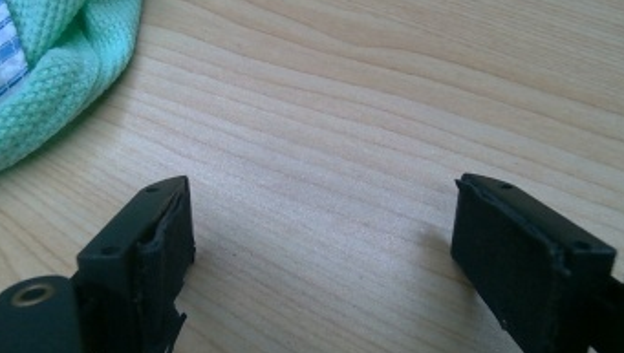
### The spot at (355, 152): less than 0.054 meters from camera? Format: JSON
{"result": false}

### Please tell me the depth of the spot at (555, 169) as seen from the camera. Give it in m. Roughly is fine. Format: JSON
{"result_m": 0.12}

### How far away does the spot at (26, 46) sit from the point where this was shot in m? Roughly is fine. Format: JSON
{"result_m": 0.12}

### I need to know which of the spot at (238, 278) and the spot at (509, 17) is farther from the camera. Format: JSON
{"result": "spot at (509, 17)"}

### Work out how far the spot at (440, 264) is from the camera's viewpoint. Give it in m. Roughly is fine. Format: JSON
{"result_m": 0.11}

